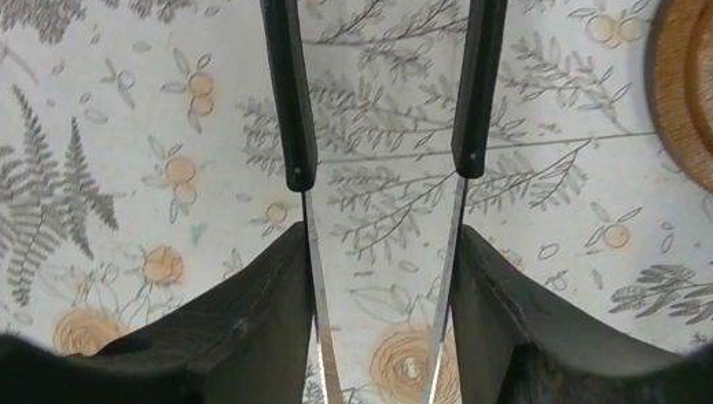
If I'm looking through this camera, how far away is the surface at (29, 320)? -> 11.1 in.
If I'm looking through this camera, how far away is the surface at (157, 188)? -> 9.8 in.
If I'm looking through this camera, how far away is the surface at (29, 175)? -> 10.2 in.
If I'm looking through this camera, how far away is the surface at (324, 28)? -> 8.6 in.
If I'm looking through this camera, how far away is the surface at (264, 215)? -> 9.6 in.
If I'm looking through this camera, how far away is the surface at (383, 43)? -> 8.5 in.
